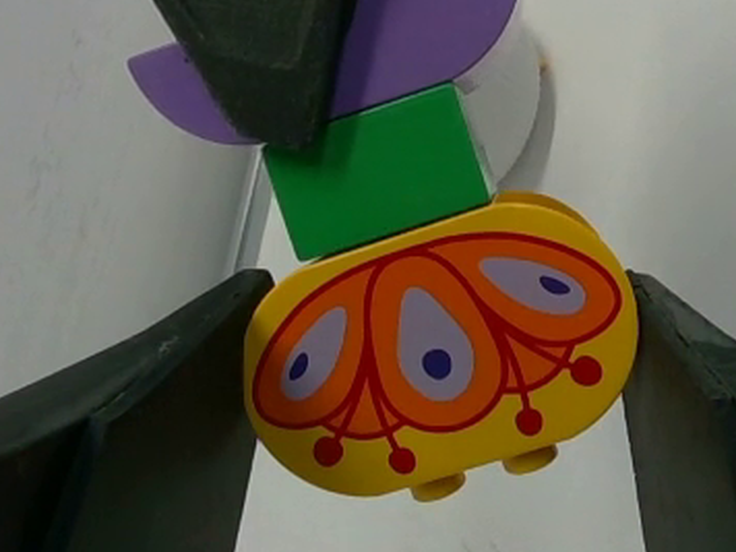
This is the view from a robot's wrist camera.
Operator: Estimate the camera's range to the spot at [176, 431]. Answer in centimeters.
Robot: It's 10.8 cm away.
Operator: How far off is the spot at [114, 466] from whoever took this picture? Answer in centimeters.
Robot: Roughly 9.1 cm from the viewpoint.
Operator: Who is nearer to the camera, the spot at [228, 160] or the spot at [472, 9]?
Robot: Pretty sure it's the spot at [472, 9].
